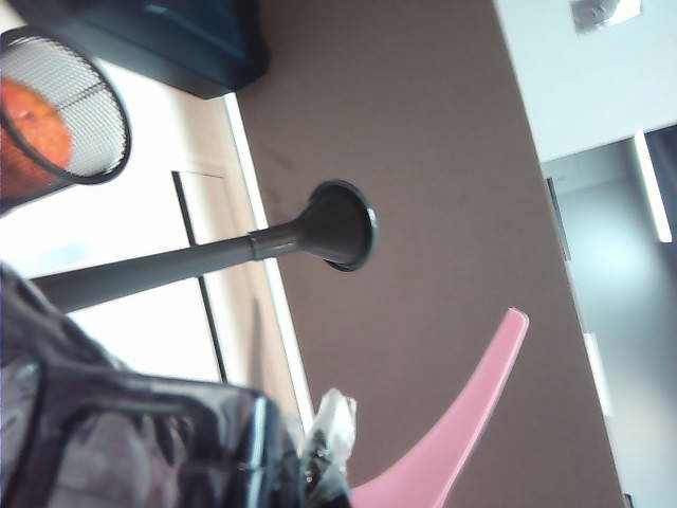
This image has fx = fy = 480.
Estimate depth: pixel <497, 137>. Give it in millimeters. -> approx. 526 millimeters
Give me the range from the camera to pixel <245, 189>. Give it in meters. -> approx. 0.643 meters
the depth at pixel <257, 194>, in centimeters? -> approx. 62.9 centimeters
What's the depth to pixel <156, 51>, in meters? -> approx. 0.459 meters
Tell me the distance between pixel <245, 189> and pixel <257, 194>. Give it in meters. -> approx. 0.024 meters
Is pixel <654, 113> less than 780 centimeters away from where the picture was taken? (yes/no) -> yes
